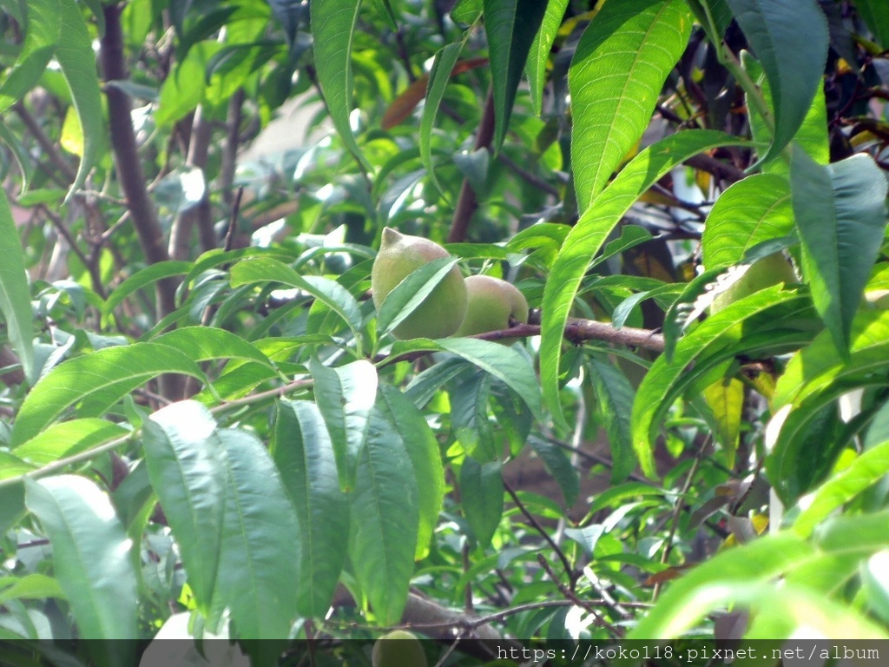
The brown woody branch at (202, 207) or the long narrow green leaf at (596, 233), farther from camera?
The brown woody branch
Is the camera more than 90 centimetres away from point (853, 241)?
No
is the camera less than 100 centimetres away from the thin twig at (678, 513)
Yes
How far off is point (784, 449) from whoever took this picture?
Approximately 45.8 centimetres
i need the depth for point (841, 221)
Approximately 42.8 centimetres
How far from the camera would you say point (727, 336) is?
Approximately 47.2 centimetres
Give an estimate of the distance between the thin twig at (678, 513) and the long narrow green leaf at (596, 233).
Approximately 32.3 centimetres
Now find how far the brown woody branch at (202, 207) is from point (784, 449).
Approximately 58.4 centimetres
